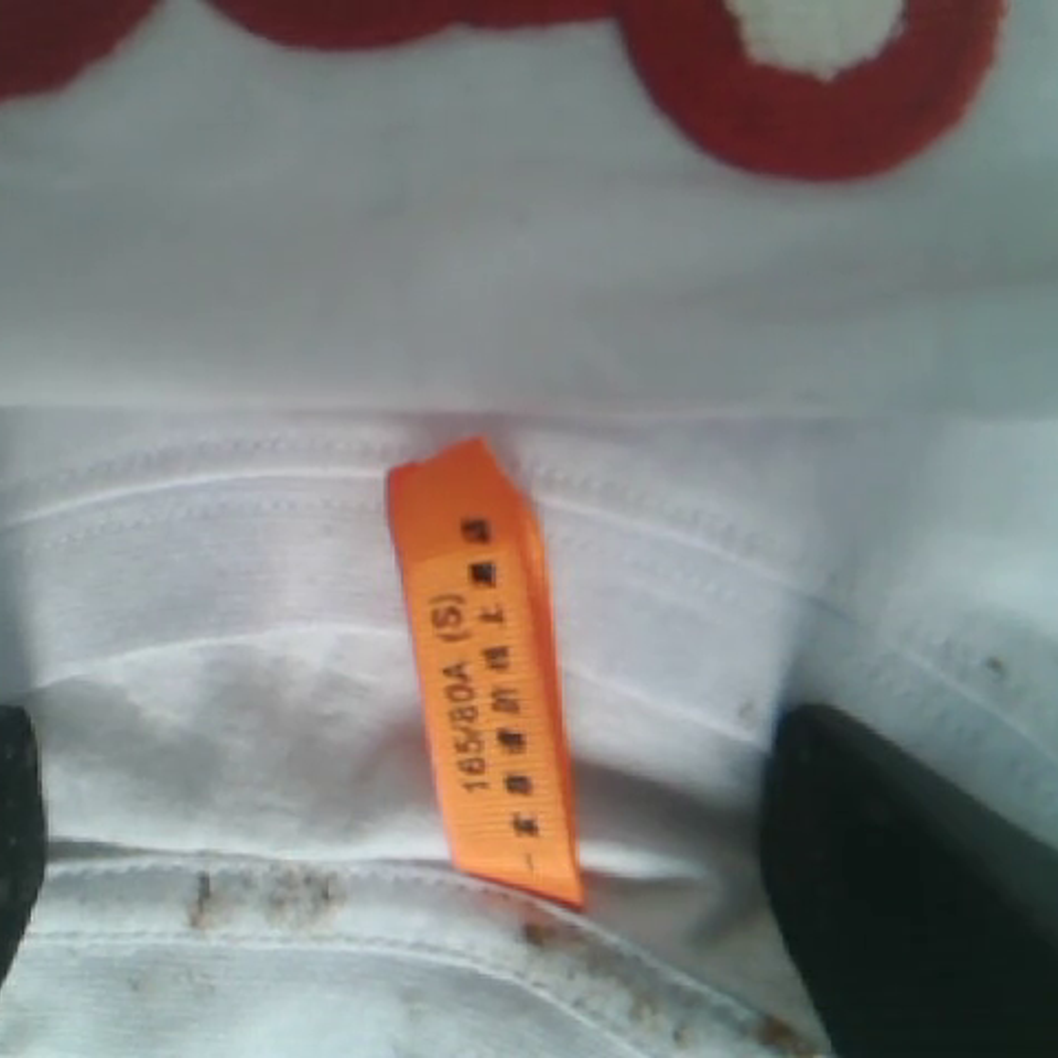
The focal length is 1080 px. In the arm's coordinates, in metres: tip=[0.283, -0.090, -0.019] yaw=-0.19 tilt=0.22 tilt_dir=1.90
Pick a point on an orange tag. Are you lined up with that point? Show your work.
Orange tag: pixel (468, 545)
Where the gripper would land: (401, 774)
Error right in the image ≈ 0.007 m
Error up in the image ≈ 0.029 m
Image right, in the arm's axes = (cos(yaw), sin(yaw)) = (cos(-0.19), sin(-0.19)) = (0.982, -0.189)
Image up, in the arm's axes = (-sin(yaw), cos(yaw)) = (0.189, 0.982)
Move = error right × image right + error up × image up = 0.007 × (0.982, -0.189) + 0.029 × (0.189, 0.982) = (0.012, 0.027) m
Goal = tip + move = (0.283, -0.090) + (0.012, 0.027) = (0.295, -0.063) m
Length of the move = √(0.012² + 0.027²) = 0.030 m
Lined up (within 0.02 m)? 0.030 ≥ 0.02, so no
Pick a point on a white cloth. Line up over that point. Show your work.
White cloth: pixel (459, 221)
Where the gripper would land: (401, 774)
Error right in the image ≈ 0.005 m
Error up in the image ≈ 0.059 m
Image right, in the arm's axes = (cos(yaw), sin(yaw)) = (cos(-0.19), sin(-0.19)) = (0.982, -0.189)
Image up, in the arm's axes = (-sin(yaw), cos(yaw)) = (0.189, 0.982)
Move = error right × image right + error up × image up = 0.005 × (0.982, -0.189) + 0.059 × (0.189, 0.982) = (0.016, 0.057) m
Goal = tip + move = (0.283, -0.090) + (0.016, 0.057) = (0.299, -0.033) m
Length of the move = √(0.016² + 0.057²) = 0.059 m
Lined up already (within 0.02 m)? 0.059 ≥ 0.02, so no
